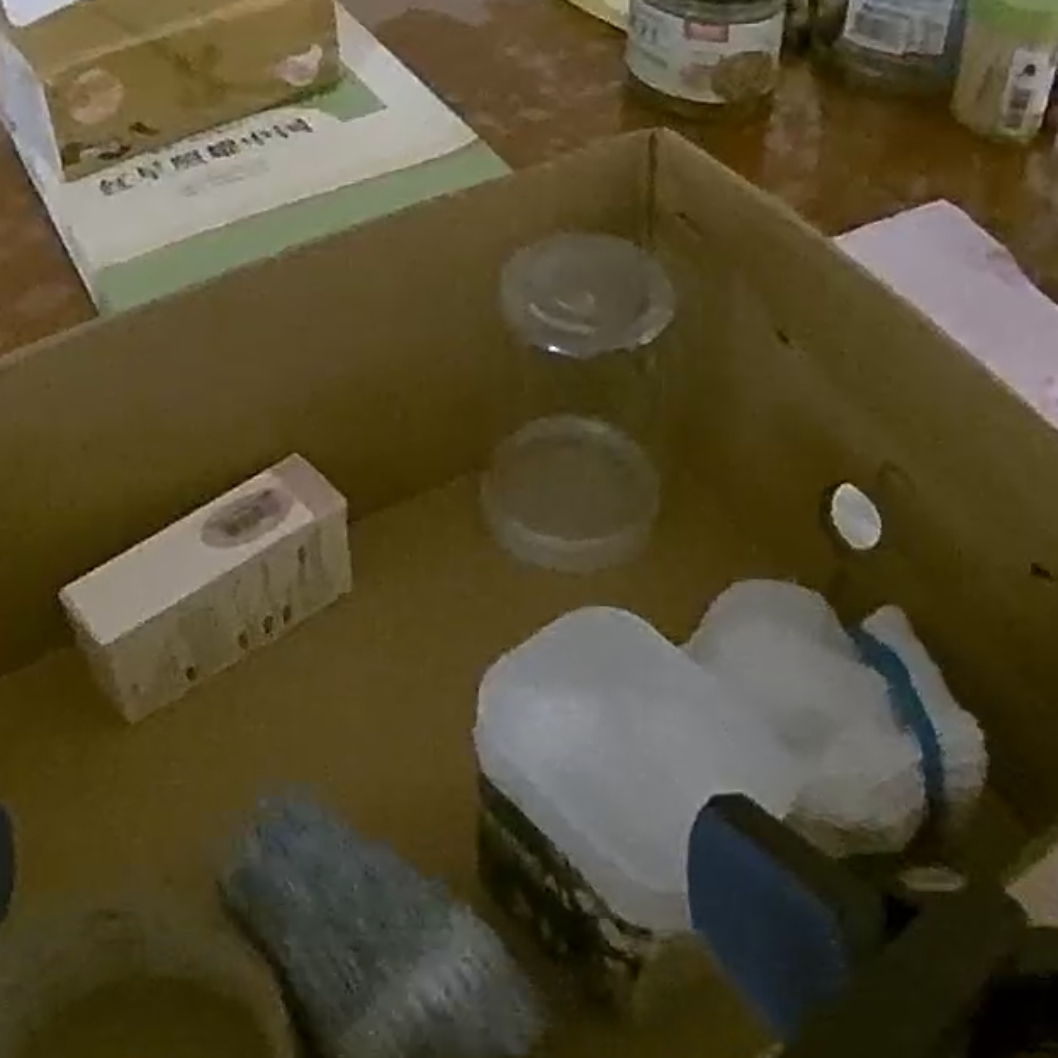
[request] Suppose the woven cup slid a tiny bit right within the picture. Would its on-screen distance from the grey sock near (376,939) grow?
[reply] No.
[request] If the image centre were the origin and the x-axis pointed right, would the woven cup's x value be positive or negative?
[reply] Negative.
